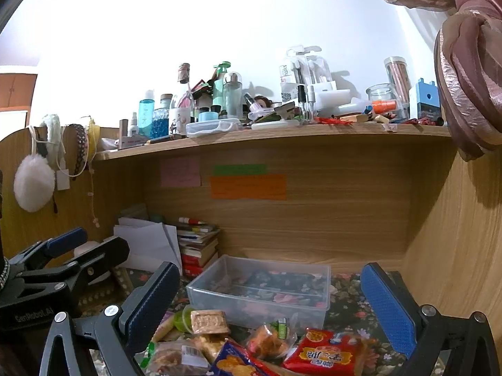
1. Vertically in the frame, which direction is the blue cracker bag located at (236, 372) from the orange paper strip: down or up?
Down.
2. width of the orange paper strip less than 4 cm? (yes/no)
No.
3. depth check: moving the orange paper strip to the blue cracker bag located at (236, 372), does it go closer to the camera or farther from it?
Closer.
